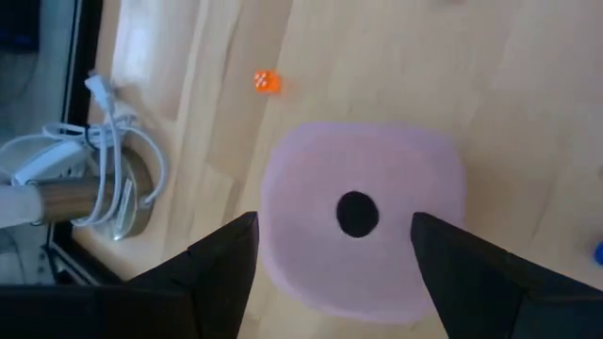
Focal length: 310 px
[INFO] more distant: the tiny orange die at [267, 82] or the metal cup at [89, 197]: metal cup
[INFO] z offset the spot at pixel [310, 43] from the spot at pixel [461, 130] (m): 0.033
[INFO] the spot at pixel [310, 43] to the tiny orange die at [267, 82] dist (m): 0.040
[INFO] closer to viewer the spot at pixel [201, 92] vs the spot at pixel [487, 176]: spot at pixel [487, 176]
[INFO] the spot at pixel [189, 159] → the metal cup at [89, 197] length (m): 0.093
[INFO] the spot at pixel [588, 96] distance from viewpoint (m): 0.152
